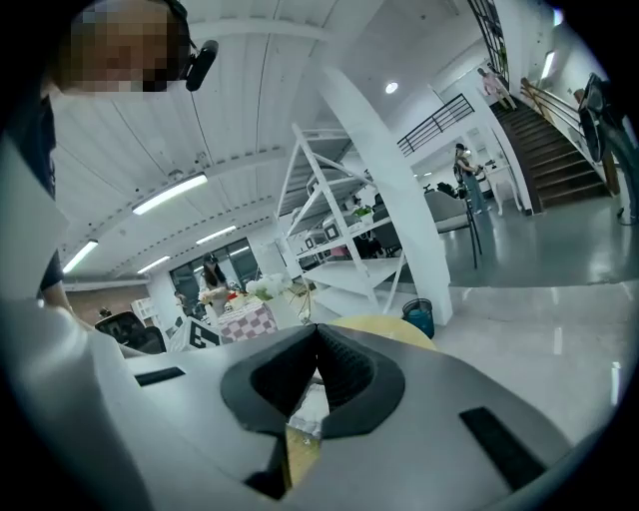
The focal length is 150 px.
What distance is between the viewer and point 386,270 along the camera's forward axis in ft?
4.095

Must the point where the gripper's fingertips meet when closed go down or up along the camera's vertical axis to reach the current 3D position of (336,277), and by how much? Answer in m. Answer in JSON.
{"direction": "down", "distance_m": 0.253}

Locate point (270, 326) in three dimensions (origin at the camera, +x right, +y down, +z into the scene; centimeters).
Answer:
(-43.5, 64.4, 118.2)

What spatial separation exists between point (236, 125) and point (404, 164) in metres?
2.023

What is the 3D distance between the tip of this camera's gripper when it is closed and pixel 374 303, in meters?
1.061

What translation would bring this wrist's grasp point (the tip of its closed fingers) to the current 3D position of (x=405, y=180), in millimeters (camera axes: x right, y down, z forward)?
(654, -601, 891)

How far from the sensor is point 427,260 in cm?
104.8

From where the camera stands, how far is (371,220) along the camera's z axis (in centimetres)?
122.4

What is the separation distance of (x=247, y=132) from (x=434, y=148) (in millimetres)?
6141

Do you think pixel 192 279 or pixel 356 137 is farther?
pixel 192 279

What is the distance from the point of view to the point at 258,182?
306.5cm

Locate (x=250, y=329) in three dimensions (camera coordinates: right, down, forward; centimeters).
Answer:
(-61.1, 67.4, 115.1)

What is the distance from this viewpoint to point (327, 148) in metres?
1.261

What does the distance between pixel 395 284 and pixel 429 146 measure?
6268 mm

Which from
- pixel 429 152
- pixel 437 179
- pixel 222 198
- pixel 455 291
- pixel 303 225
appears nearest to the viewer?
pixel 455 291

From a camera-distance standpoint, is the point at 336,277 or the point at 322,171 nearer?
the point at 322,171

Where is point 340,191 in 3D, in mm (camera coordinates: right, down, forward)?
(189, -571, 1348)

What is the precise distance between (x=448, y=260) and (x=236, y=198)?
4196 mm

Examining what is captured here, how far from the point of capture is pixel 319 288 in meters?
3.060

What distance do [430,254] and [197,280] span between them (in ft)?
22.082

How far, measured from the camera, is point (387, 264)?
1378mm

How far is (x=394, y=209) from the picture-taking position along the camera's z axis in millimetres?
1084

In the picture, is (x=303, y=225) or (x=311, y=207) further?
(x=303, y=225)

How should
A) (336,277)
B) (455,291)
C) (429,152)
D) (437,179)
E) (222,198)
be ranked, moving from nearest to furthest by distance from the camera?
(455,291)
(336,277)
(222,198)
(429,152)
(437,179)

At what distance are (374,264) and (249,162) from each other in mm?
2408

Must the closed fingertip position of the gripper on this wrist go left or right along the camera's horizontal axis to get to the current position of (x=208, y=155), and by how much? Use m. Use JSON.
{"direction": "left", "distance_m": 1.613}

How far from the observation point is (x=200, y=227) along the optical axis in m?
3.449
